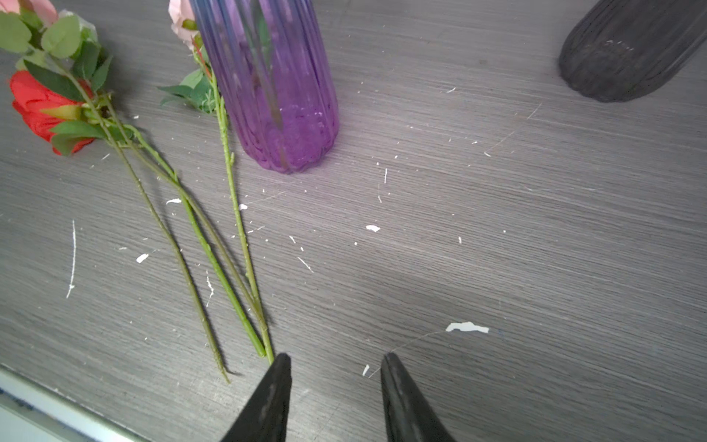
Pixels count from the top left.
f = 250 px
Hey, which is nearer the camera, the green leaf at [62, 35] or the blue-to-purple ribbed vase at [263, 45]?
blue-to-purple ribbed vase
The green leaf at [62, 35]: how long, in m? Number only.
0.044
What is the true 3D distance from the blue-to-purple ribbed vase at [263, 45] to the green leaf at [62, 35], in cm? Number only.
28.4
